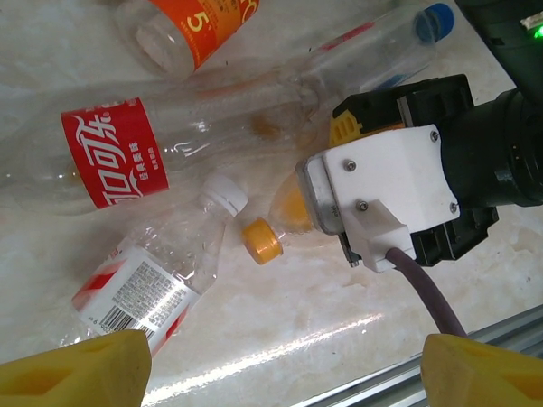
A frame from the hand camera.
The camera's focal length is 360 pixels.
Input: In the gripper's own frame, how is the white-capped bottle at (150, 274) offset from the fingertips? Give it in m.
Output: Left by 0.078 m, then down by 0.046 m, then forward by 0.100 m
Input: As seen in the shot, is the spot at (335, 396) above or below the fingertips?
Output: Below
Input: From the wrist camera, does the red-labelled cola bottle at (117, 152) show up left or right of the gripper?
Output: Left
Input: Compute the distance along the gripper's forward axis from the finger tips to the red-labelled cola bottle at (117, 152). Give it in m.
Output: 0.129 m
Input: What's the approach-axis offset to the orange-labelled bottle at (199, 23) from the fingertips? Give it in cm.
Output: 18.7 cm
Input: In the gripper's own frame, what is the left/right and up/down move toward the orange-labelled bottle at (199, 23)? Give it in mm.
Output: Left by 56 mm, then up by 85 mm
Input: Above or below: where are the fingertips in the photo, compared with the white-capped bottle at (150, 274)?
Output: Below
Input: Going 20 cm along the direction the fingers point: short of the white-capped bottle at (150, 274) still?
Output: No
